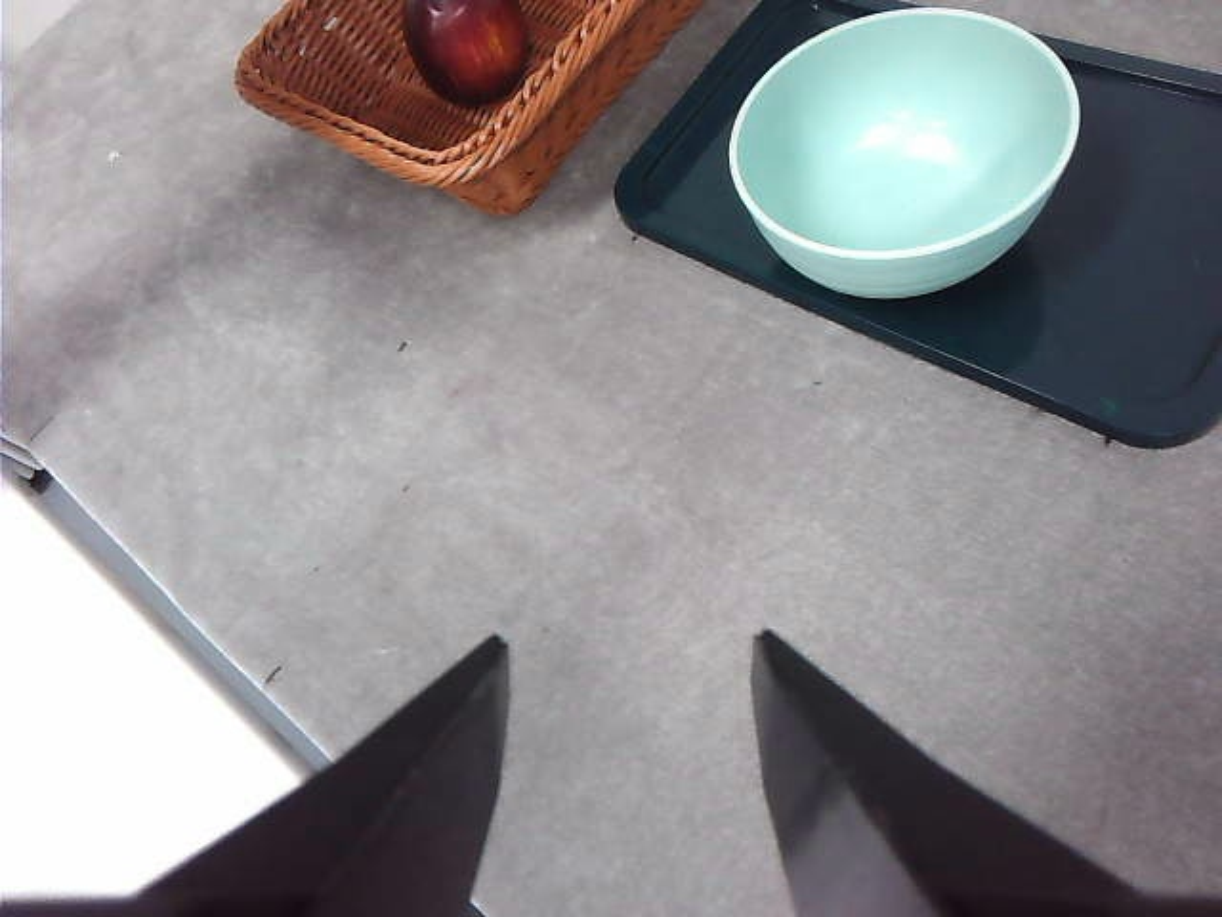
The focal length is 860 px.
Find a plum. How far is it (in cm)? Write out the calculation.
Position in the image: (468, 42)
Opposite edges: (409, 55), (531, 55)
Span in pixels = 531 − 409 = 122 px
True span ≈ 6.1 cm
Distance = focal length × true span / span in pixels = 860 × 6.1 / 122 = 43.0 cm
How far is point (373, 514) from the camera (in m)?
0.38
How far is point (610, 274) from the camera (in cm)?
39.9
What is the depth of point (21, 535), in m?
0.43
